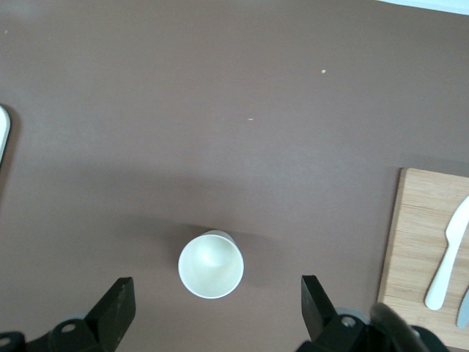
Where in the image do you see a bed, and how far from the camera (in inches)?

I can't spot any bed.

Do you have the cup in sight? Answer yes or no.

Yes.

